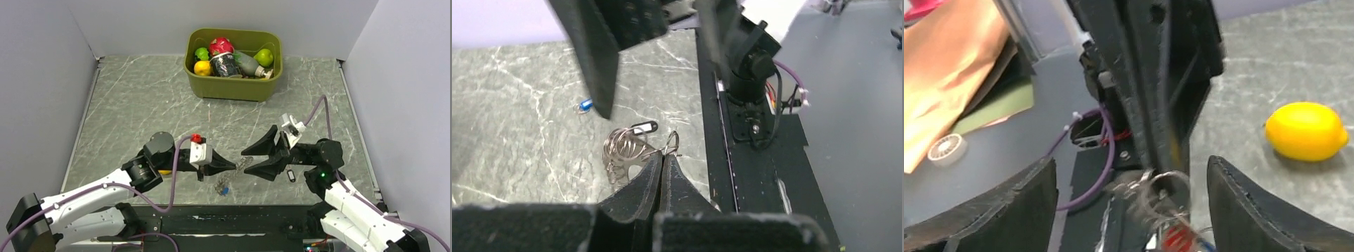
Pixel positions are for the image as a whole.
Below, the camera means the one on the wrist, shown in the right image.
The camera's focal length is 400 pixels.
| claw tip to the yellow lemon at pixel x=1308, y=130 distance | 338mm |
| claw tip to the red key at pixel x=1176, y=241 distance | 59mm |
